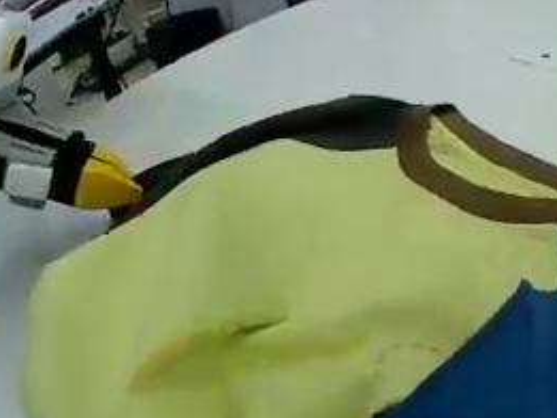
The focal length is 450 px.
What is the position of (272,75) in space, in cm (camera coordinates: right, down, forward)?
(-1.3, -13.7, 45.8)

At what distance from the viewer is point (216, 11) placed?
2.386 meters

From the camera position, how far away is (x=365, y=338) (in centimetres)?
16.8

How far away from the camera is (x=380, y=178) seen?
24.8 centimetres

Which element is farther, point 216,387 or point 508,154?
point 508,154

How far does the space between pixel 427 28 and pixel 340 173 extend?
1.026ft

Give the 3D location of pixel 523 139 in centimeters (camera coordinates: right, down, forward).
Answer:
(15.0, -4.7, 24.9)

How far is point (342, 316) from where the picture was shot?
179mm

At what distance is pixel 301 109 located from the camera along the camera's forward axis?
1.022 feet

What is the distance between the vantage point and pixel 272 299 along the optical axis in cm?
19.3

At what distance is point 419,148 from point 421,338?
136 mm

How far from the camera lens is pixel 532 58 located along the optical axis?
0.349 metres

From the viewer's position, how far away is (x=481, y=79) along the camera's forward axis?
1.092 feet

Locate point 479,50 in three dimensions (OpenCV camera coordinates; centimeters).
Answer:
(18.3, -16.0, 38.8)

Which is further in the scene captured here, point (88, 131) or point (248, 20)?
point (248, 20)

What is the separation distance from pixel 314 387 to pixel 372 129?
0.181 meters

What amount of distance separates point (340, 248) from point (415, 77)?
218 mm

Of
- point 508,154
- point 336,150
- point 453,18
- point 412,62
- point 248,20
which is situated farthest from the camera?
point 248,20

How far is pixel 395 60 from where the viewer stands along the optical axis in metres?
0.407

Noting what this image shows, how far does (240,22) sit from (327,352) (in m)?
2.389

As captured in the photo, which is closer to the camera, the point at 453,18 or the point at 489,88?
the point at 489,88

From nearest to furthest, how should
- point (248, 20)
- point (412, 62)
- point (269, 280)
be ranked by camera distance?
point (269, 280)
point (412, 62)
point (248, 20)

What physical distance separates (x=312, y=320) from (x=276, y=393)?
0.034 meters
